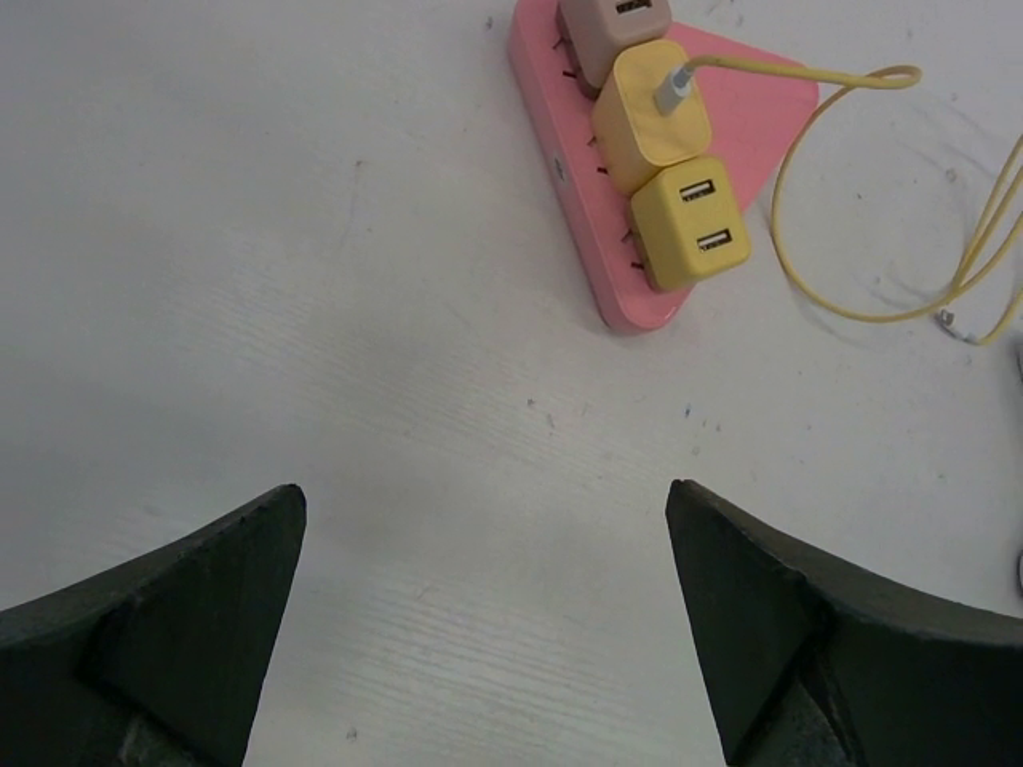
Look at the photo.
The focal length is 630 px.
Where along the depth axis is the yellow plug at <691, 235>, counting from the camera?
0.214m, roughly.
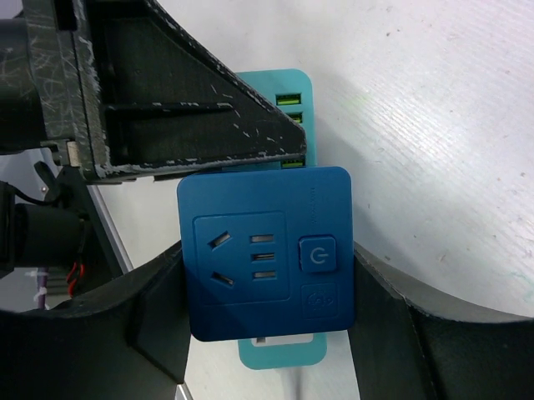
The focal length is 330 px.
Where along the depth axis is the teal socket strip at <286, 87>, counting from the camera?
0.158m, roughly.
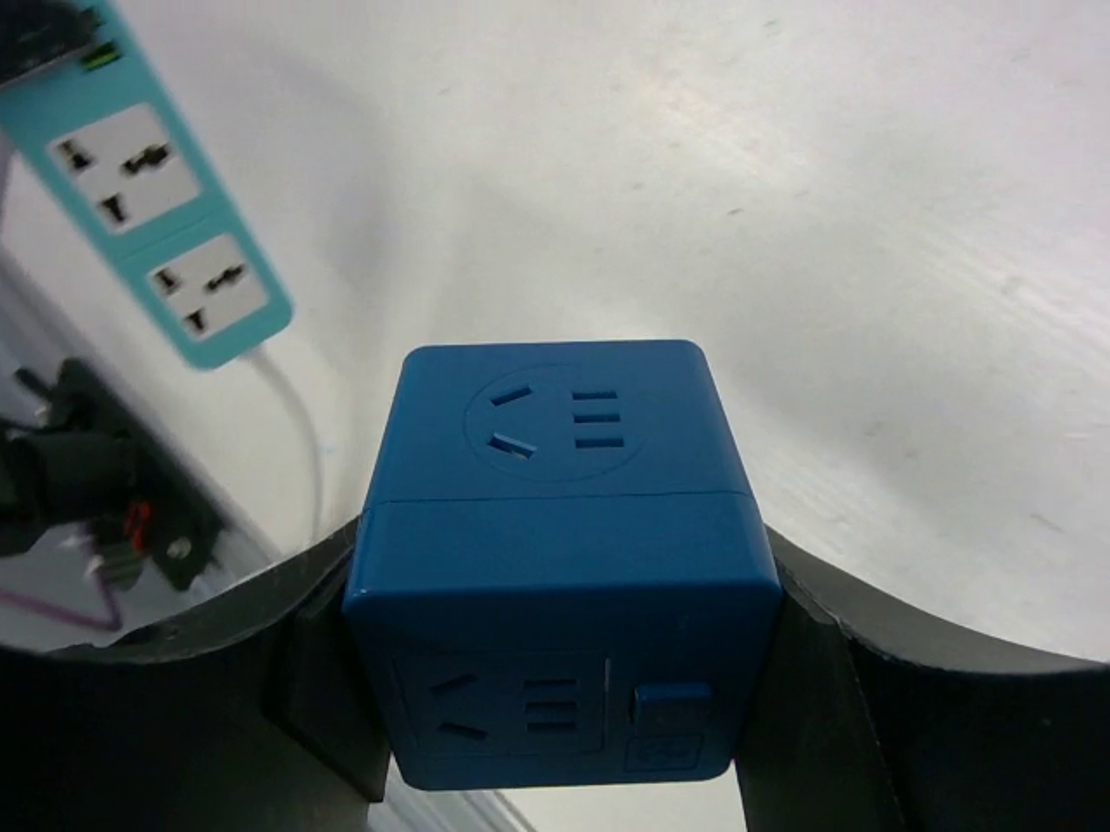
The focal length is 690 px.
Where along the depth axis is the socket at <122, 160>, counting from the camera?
0.216m, roughly.
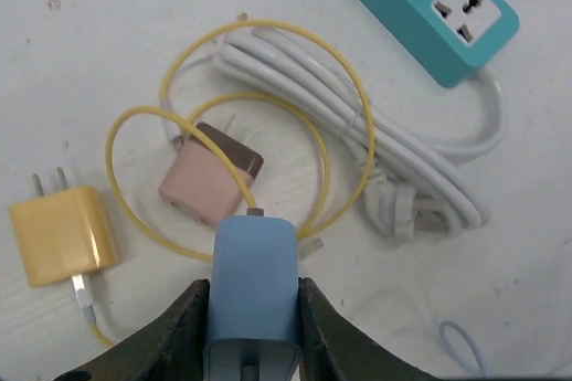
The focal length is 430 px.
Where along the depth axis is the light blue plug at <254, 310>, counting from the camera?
0.121m, roughly.
